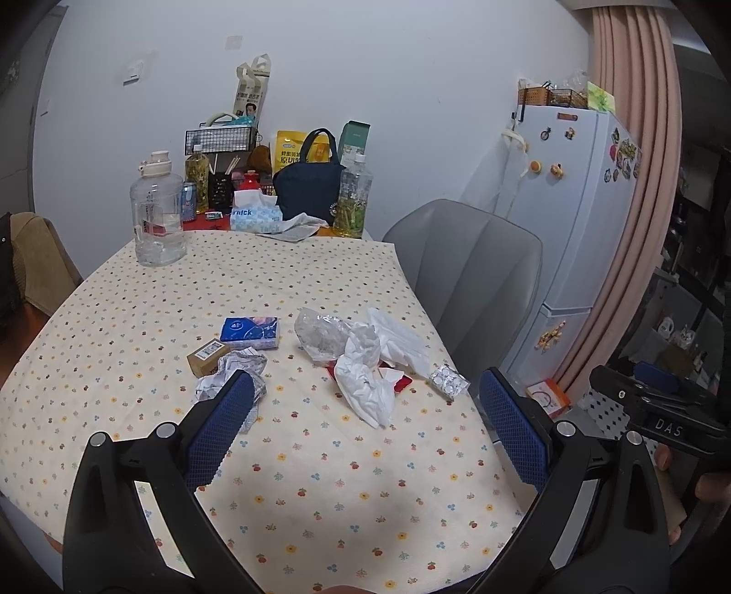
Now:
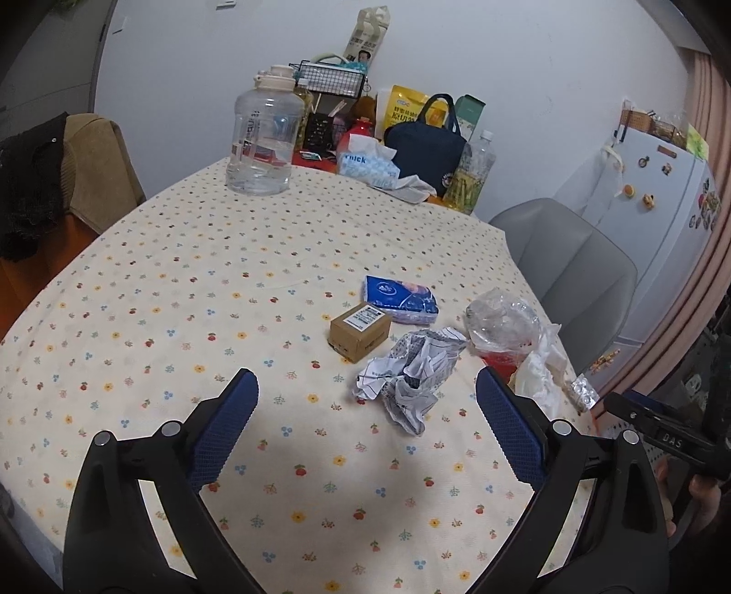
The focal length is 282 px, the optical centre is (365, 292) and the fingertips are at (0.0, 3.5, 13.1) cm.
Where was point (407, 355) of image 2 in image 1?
[221, 371]
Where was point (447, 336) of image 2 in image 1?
[247, 354]
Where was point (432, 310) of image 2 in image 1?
[269, 336]
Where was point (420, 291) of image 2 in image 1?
[266, 322]
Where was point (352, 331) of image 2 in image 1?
[198, 361]
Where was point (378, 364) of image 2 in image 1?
[205, 380]
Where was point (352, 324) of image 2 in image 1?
[199, 356]
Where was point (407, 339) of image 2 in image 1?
[221, 360]
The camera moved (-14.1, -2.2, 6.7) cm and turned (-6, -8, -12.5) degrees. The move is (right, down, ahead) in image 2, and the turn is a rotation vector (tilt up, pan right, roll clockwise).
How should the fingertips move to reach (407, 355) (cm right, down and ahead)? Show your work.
In image 1: (221, 371)
Lens distortion: too large to triangulate
Depth ≈ 19.0 cm
Right of the camera ≈ 2.9 cm
Down from the camera ≈ 4.4 cm
From the fingertips = (right, down, depth) − fingertips = (2.9, 4.4, 19.0) − (0.0, 3.5, 13.1) = (2.9, 0.9, 5.9) cm
Between the fingers? no
